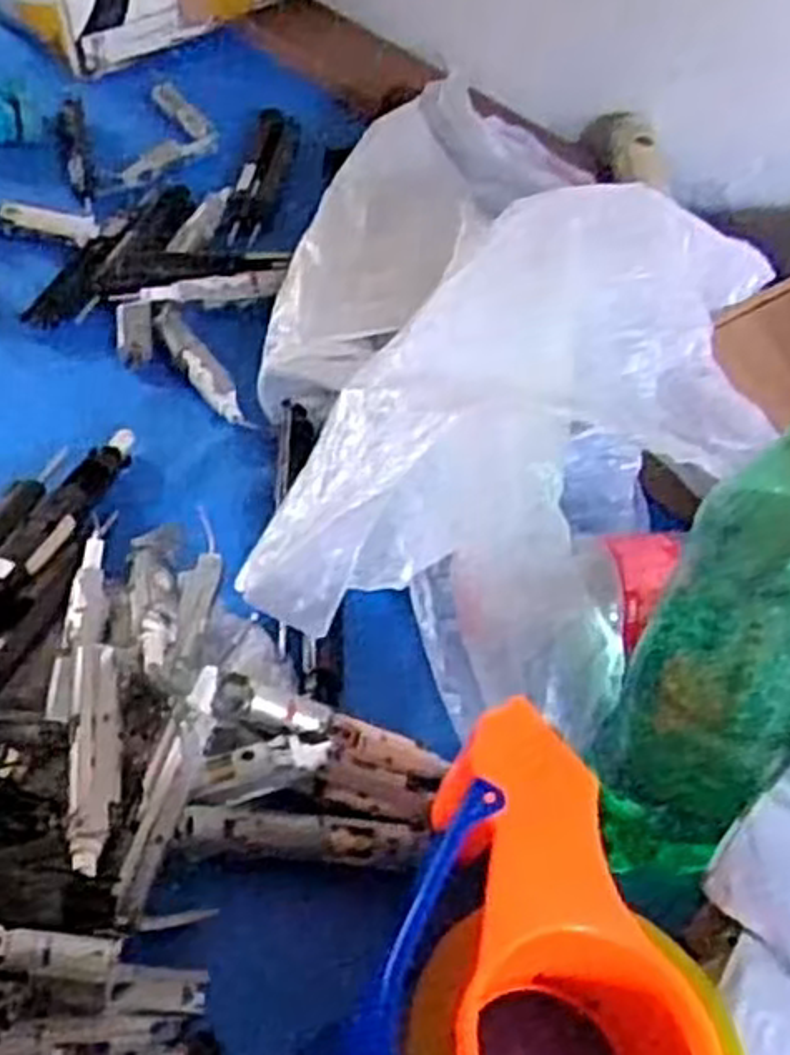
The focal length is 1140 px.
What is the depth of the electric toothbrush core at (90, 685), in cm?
44.8
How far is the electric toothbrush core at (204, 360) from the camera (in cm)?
64.3
